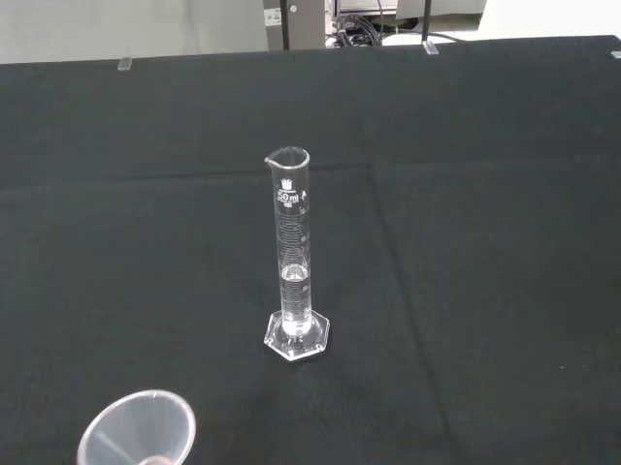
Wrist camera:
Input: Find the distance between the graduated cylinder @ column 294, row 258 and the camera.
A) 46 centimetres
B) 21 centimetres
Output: A
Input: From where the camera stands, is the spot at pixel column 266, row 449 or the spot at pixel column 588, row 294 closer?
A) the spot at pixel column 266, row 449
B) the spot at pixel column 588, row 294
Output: A
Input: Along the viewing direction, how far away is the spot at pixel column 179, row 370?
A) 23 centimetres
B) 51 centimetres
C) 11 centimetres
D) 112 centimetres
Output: B
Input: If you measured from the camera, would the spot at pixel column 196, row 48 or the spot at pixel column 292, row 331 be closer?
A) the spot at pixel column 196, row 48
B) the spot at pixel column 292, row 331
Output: B
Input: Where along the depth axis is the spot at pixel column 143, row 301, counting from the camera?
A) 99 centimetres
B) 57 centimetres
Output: B
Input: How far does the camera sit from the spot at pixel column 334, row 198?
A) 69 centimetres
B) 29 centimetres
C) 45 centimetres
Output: A
